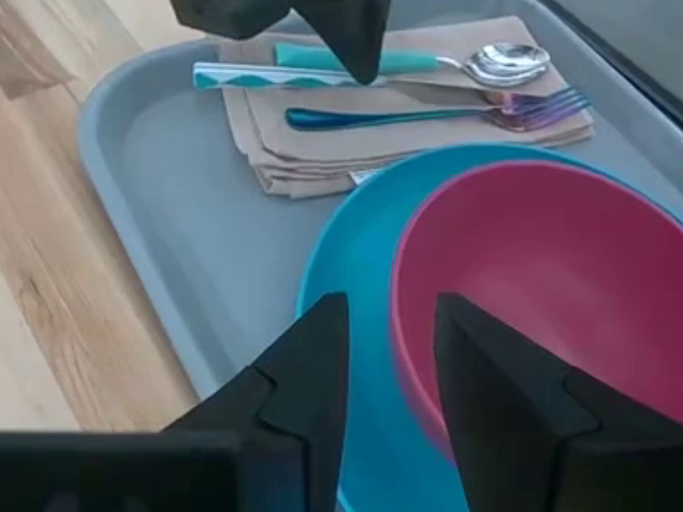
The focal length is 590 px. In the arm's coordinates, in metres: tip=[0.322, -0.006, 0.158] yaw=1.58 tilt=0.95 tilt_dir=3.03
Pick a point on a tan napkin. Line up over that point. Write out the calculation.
Tan napkin: at (304, 162)
Spot straight below the gripper: (294, 473)
Error right in the image ≈ -0.001 m
Error up in the image ≈ 0.168 m
Image right, in the arm's axes = (cos(yaw), sin(yaw)) = (cos(1.58), sin(1.58)) = (-0.009, 1.000)
Image up, in the arm's axes = (-sin(yaw), cos(yaw)) = (-1.000, -0.009)
Move = error right × image right + error up × image up = -0.001 × (-0.009, 1.000) + 0.168 × (-1.000, -0.009) = (-0.168, -0.003) m
Goal = tip + move = (0.322, -0.006) + (-0.168, -0.003) = (0.154, -0.009) m
Distance to move = √((-0.168)² + (-0.003)²) = 0.168 m
Lined up before the move (within 0.02 m)? 0.168 ≥ 0.02, so no
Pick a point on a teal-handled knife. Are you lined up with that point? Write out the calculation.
Teal-handled knife: at (295, 56)
Spot straight below the gripper: (294, 473)
Error right in the image ≈ -0.011 m
Error up in the image ≈ 0.251 m
Image right, in the arm's axes = (cos(yaw), sin(yaw)) = (cos(1.58), sin(1.58)) = (-0.009, 1.000)
Image up, in the arm's axes = (-sin(yaw), cos(yaw)) = (-1.000, -0.009)
Move = error right × image right + error up × image up = -0.011 × (-0.009, 1.000) + 0.251 × (-1.000, -0.009) = (-0.251, -0.013) m
Goal = tip + move = (0.322, -0.006) + (-0.251, -0.013) = (0.071, -0.019) m
Distance to move = √((-0.251)² + (-0.013)²) = 0.251 m
Lined up (within 0.02 m)? 0.251 ≥ 0.02, so no
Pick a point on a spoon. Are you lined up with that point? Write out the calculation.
Spoon: at (504, 65)
Spot straight below the gripper: (294, 473)
Error right in the image ≈ 0.140 m
Error up in the image ≈ 0.277 m
Image right, in the arm's axes = (cos(yaw), sin(yaw)) = (cos(1.58), sin(1.58)) = (-0.009, 1.000)
Image up, in the arm's axes = (-sin(yaw), cos(yaw)) = (-1.000, -0.009)
Move = error right × image right + error up × image up = 0.140 × (-0.009, 1.000) + 0.277 × (-1.000, -0.009) = (-0.278, 0.138) m
Goal = tip + move = (0.322, -0.006) + (-0.278, 0.138) = (0.044, 0.132) m
Distance to move = √((-0.278)² + 0.138²) = 0.310 m
Lined up (within 0.02 m)? 0.310 ≥ 0.02, so no
